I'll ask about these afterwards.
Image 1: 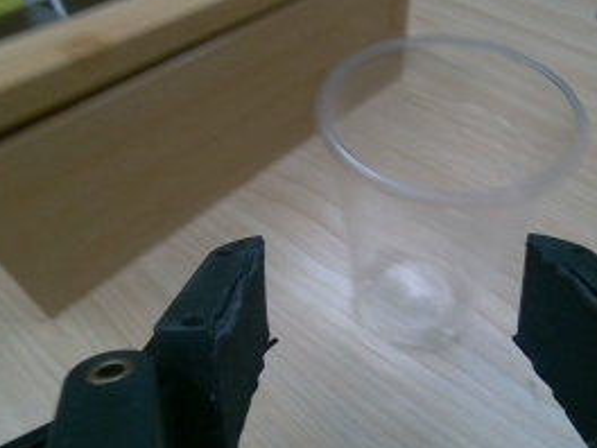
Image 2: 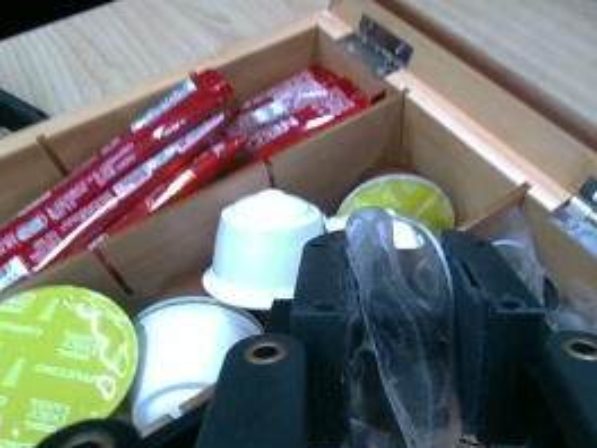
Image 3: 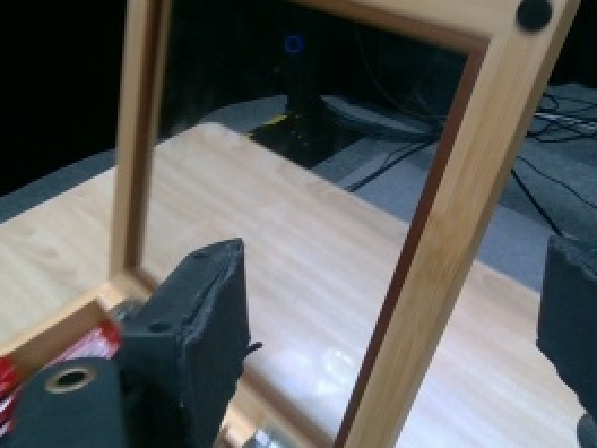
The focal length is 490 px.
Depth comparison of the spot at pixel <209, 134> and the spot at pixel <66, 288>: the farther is the spot at pixel <66, 288>.
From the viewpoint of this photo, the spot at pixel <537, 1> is 14.0 cm away.
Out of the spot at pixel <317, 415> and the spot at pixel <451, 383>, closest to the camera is the spot at pixel <317, 415>.
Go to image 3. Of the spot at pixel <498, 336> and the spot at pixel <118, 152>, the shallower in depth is the spot at pixel <118, 152>.
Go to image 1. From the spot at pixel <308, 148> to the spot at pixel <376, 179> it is 14.5 cm.
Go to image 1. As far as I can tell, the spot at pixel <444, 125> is 17.0 cm from the camera.
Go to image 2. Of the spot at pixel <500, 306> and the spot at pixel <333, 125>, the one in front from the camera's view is the spot at pixel <500, 306>.
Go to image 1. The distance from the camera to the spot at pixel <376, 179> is 11.9 cm.
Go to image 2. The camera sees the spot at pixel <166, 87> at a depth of 22.9 cm.
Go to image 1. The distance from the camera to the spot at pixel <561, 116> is 13.1 cm.
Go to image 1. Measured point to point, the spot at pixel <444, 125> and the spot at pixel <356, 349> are 8.9 cm apart.
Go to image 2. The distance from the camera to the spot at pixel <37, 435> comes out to 14.7 cm.
